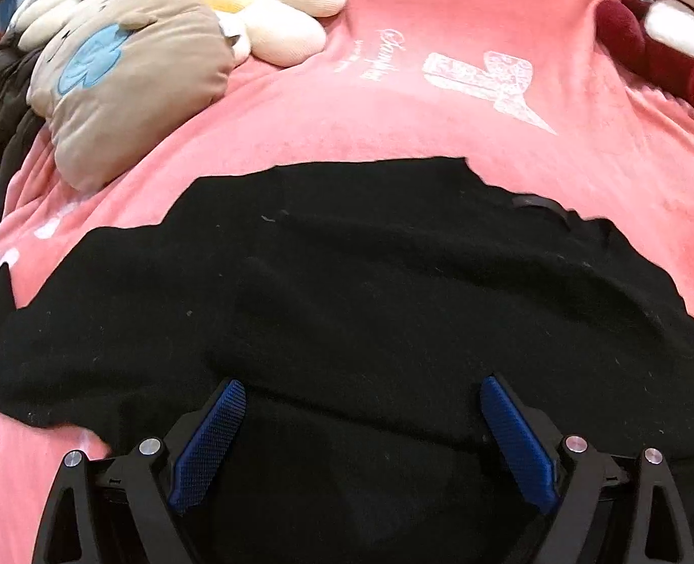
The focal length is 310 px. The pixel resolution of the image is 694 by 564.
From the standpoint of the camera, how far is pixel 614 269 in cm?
15.6

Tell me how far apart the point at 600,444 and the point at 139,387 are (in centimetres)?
19.6

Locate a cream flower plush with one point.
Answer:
(256, 1)

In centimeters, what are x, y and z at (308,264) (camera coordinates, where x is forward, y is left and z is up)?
(13.8, 1.7, 0.8)

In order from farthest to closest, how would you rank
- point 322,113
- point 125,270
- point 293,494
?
point 322,113
point 125,270
point 293,494

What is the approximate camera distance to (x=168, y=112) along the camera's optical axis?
250mm

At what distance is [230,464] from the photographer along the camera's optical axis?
9.0cm

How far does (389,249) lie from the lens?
142mm

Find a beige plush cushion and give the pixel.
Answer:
[125,87]

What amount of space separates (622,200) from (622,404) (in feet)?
1.05

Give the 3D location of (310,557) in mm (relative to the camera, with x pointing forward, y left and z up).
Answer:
(71, 13, -88)

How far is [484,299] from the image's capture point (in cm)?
13.1

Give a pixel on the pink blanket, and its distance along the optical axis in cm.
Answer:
[463,106], 32.6 cm

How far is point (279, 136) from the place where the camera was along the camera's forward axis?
0.780 feet

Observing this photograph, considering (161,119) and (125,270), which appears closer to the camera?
(125,270)

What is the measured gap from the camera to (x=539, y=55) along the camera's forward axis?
0.42 meters

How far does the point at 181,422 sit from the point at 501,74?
65.8 cm

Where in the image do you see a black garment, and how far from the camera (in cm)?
(362, 285), 13.3 cm

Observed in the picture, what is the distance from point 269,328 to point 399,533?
8.9 centimetres

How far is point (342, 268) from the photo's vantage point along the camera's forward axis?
0.452 ft

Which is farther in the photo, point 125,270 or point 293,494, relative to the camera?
point 125,270
